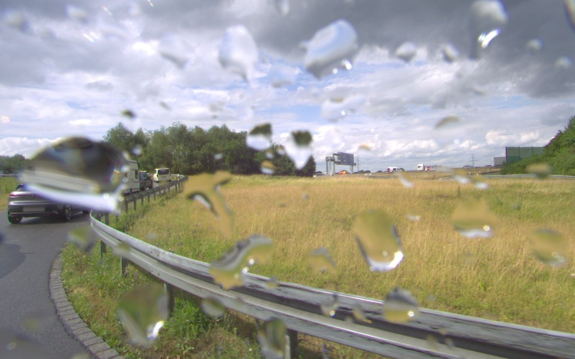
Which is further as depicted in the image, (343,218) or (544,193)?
(544,193)

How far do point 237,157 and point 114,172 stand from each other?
5356cm

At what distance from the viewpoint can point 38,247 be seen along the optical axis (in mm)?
8573

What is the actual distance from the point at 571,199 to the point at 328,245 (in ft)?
69.6

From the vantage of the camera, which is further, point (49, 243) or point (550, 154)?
point (550, 154)

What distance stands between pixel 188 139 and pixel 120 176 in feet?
183

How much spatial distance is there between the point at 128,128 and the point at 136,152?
5.51 metres

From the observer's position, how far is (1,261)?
7227mm

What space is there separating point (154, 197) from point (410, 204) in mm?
15234

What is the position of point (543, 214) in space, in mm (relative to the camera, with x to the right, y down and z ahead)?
(12463, 1632, 17015)

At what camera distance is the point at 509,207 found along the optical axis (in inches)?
749

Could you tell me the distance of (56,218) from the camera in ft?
44.8

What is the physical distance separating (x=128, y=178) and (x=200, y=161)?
5051 cm

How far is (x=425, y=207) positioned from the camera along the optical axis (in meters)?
19.3

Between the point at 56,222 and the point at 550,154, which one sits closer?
the point at 56,222

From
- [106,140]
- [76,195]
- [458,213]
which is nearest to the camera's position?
[76,195]

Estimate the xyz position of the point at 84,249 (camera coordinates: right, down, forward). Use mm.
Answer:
(-4219, 1406, 7700)

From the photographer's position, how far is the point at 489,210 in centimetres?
1864

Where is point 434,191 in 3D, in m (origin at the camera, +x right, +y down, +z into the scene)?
(10.58, 0.85, 25.50)

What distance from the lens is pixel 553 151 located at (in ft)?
220

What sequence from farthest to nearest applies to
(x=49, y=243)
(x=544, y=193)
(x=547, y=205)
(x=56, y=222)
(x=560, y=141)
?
(x=560, y=141) → (x=544, y=193) → (x=547, y=205) → (x=56, y=222) → (x=49, y=243)

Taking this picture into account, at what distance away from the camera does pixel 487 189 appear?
2522 cm

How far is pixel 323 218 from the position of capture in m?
15.1
